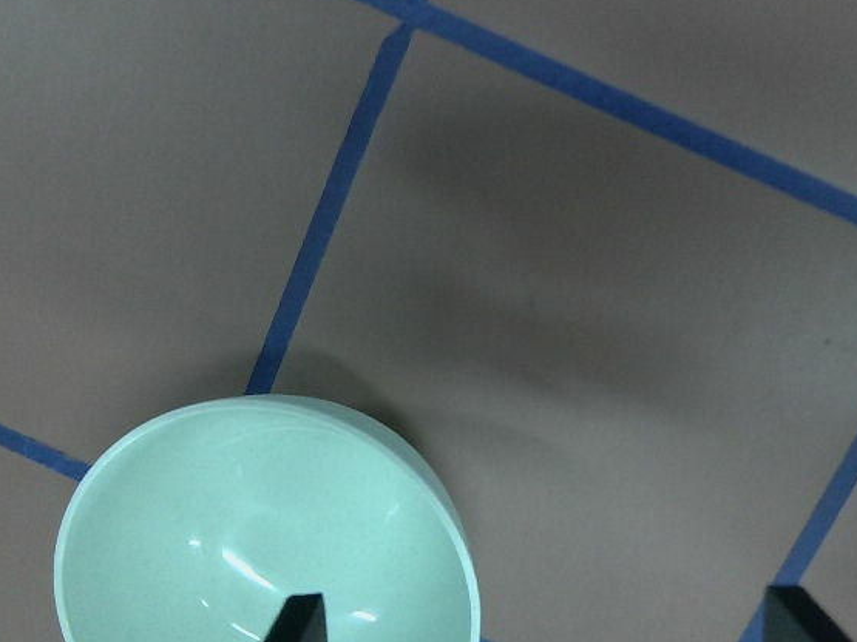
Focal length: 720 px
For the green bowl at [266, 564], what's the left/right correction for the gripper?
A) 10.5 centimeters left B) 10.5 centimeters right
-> A
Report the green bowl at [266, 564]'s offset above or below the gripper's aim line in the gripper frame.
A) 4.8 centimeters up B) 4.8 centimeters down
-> B
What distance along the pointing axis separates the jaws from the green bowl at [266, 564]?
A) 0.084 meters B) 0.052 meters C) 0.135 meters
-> C
